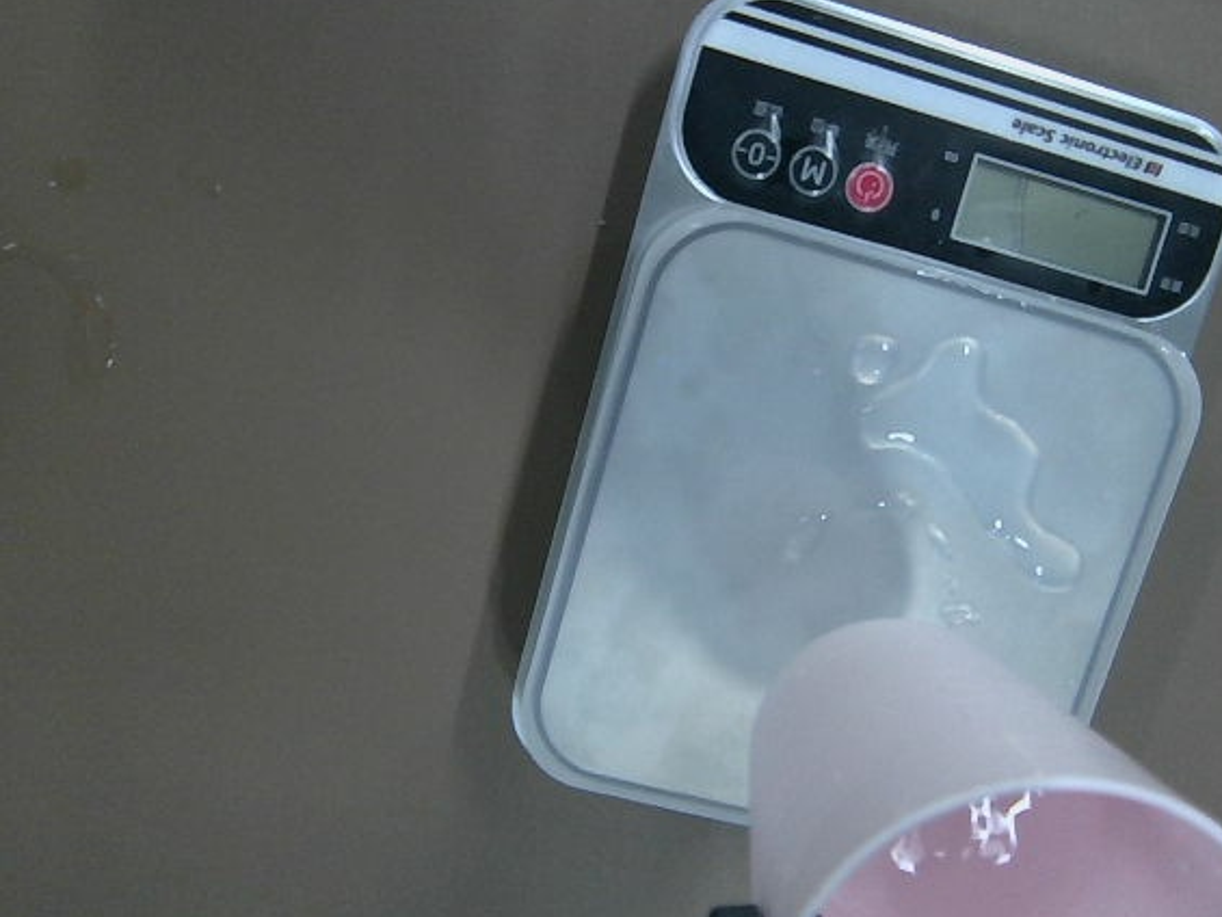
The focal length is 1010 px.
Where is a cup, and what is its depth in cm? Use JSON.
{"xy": [985, 788], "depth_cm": 15.3}
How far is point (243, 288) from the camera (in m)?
0.257
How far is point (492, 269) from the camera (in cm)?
26.2
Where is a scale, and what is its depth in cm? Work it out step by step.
Pixel: (714, 550)
Opposite edges: (600, 365), (1165, 515)
Size in the image = sqrt((1165 - 600)^2 + (515 - 365)^2) = 585 px
Physical size: about 14.5 cm
Distance = focal length * physical size / size in the image = 1010 * 14.5 / 585 = 25.0 cm
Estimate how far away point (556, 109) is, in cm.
25.6
